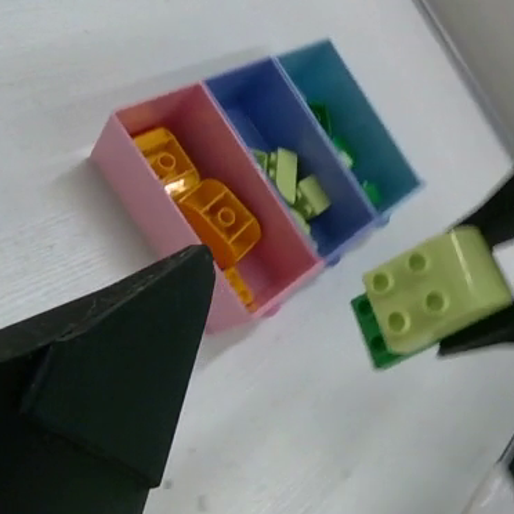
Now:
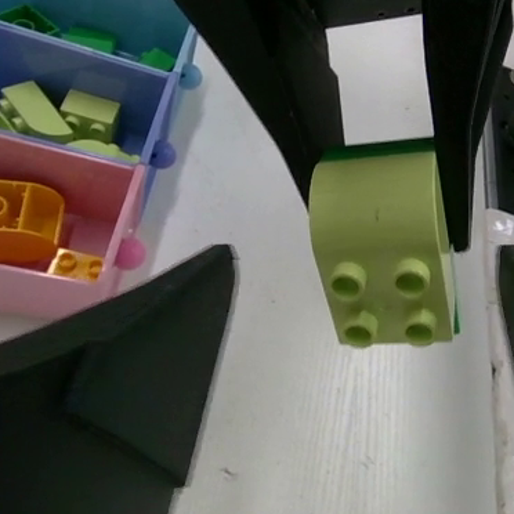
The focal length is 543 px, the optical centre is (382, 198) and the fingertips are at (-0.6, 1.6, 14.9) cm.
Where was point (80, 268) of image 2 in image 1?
[237, 288]
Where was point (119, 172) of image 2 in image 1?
[307, 255]
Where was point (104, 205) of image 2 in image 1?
[275, 261]
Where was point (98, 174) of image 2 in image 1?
[289, 241]
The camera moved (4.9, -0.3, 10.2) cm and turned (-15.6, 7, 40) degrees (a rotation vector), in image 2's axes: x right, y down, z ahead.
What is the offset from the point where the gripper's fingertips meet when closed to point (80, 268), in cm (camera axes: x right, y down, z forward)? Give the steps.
Match in image 1: (237, 288)
Lens distortion: small
With the camera's turn undone = (237, 288) rotated by (15.6, -7, -40) degrees = (218, 246)
Parallax in x = 218 − 80 = 138 px
Pixels from centre = 218 − 382 = -164 px
Depth = (focal length × move right − pixels from centre × move ahead) / parallax = (543 × 4.9 − (-164) × 10.2) / 138 = (2660.7 − (-1672.8)) / 138 = 4333.5 / 138 = 31.4 cm
Right of the camera ≈ -17.7 cm
Down from the camera ≈ 4.1 cm
From the fingertips = (right, down, depth) − fingertips = (-17.7, 4.1, 31.4) − (-0.6, 1.6, 14.9) = (-17.1, 2.5, 16.5) cm
Between the fingers? no
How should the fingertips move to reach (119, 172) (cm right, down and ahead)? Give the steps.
Match in image 1: (307, 255)
Lens distortion: small
With the camera's turn undone = (307, 255) rotated by (15.6, -7, -40) degrees = (249, 176)
Parallax in x = 249 − 119 = 130 px
Pixels from centre = 249 − 382 = -133 px
Depth = (focal length × move right − pixels from centre × move ahead) / parallax = (543 × 4.9 − (-133) × 10.2) / 130 = (2660.7 − (-1356.6)) / 130 = 4017.3 / 130 = 30.9 cm
Right of the camera = (x − centre x) × depth / focal length = (119 − 382) × 30.9 / 543 = -15.0 cm
Down from the camera = (y − centre y) × depth / focal length = (172 − 198) × 30.9 / 543 = -1.5 cm
From the fingertips = (right, down, depth) − fingertips = (-15.0, -1.5, 30.9) − (-0.6, 1.6, 14.9) = (-14.4, -3.1, 16.0) cm
Between the fingers? no
